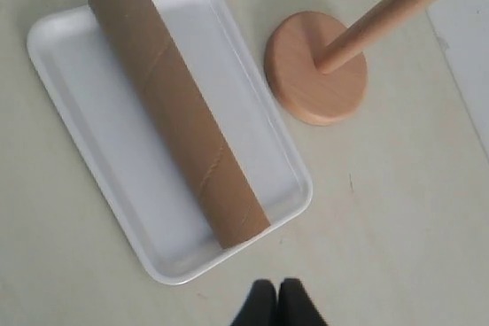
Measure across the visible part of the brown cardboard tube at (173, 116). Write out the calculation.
Actual size ≈ 4.7 cm
Opposite edges: (156, 126), (204, 101)
Size in the image = √((204 − 156)² + (126 − 101)²) = 54 px
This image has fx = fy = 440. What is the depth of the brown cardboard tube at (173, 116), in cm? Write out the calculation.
Depth = focal length × actual size ÷ size in the image = 440 × 4.7 ÷ 54 = 38.3 cm
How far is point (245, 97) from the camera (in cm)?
46.4
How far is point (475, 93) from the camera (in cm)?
60.4
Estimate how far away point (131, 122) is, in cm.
40.6
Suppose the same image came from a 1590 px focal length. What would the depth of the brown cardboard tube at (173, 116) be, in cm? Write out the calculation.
Depth = focal length × actual size ÷ size in the image = 1590 × 4.7 ÷ 54 = 138.4 cm
